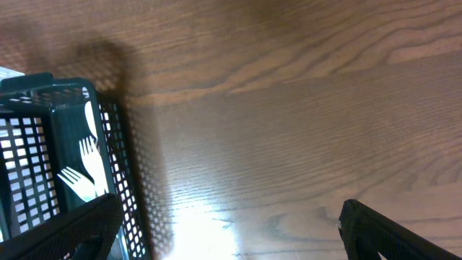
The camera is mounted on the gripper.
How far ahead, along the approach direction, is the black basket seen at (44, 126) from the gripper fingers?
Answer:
211mm.
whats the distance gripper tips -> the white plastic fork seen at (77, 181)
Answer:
303mm.
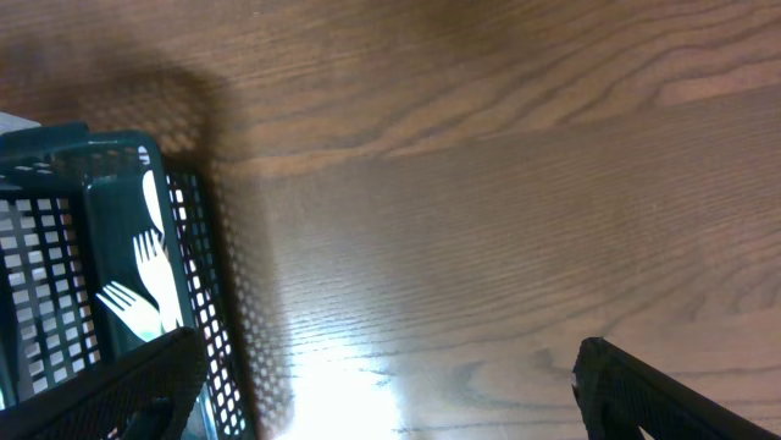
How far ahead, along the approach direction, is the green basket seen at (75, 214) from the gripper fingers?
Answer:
211mm.
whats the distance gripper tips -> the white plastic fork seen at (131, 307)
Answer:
303mm.
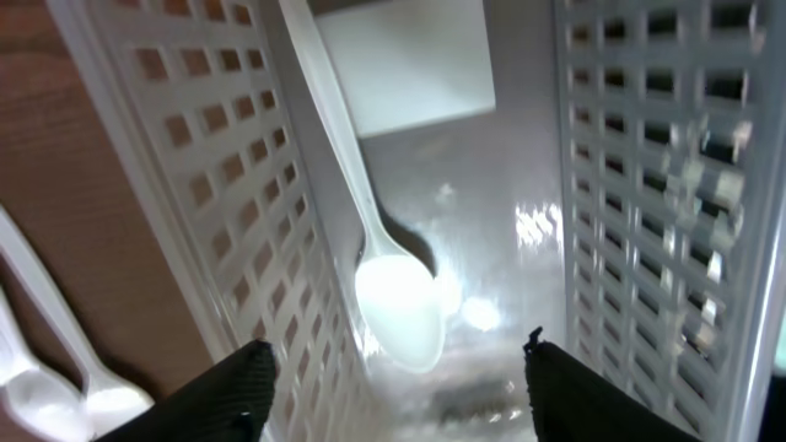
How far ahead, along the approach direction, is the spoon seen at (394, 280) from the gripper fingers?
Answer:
84mm.
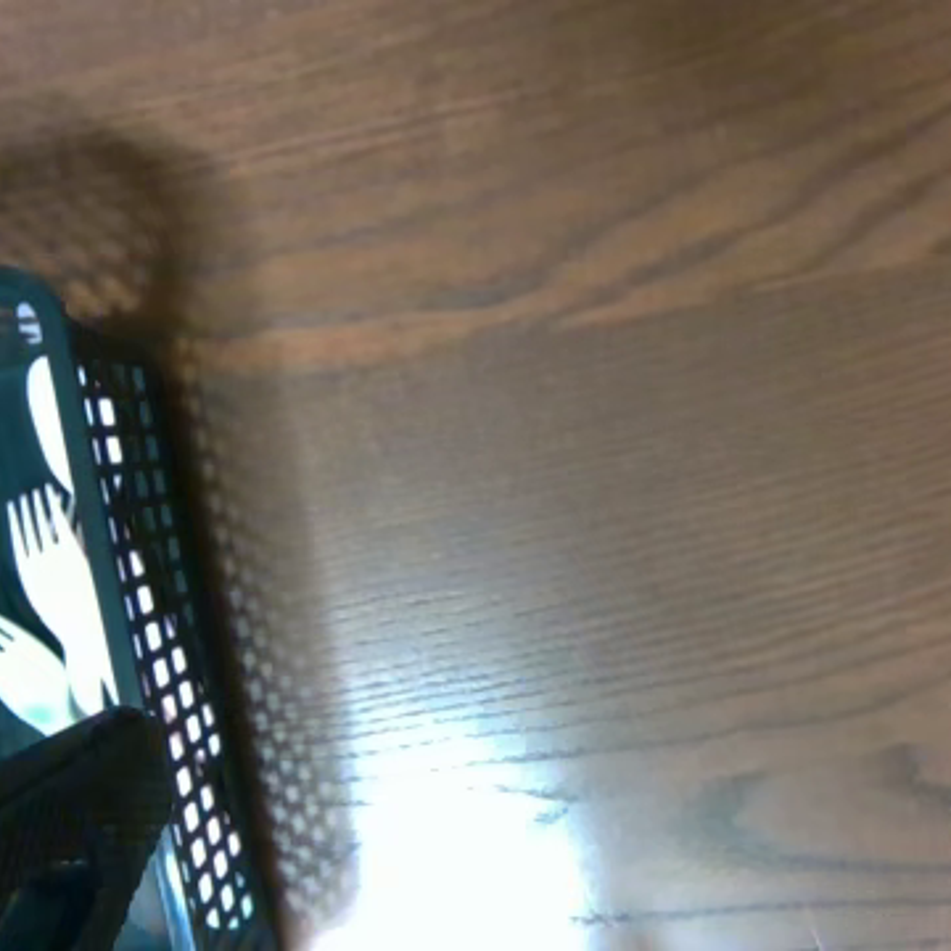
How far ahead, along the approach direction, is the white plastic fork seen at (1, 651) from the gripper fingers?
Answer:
185mm.
